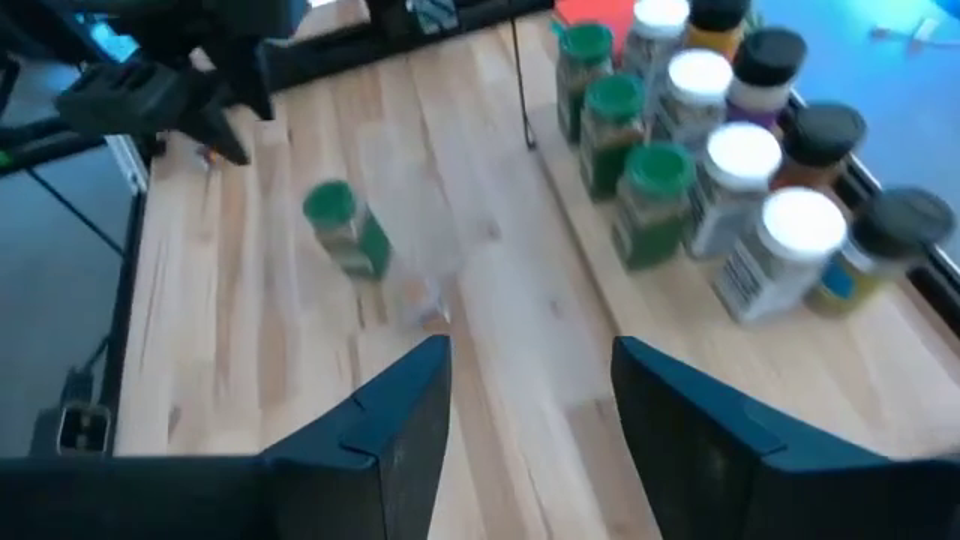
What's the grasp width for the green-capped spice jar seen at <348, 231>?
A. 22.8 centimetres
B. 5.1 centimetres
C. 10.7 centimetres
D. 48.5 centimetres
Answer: B.
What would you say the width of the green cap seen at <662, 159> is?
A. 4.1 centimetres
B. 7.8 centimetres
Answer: A.
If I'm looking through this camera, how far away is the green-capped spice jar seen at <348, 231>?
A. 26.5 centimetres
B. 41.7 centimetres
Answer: B.
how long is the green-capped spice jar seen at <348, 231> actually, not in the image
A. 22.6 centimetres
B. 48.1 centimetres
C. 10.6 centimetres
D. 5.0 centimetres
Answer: C.
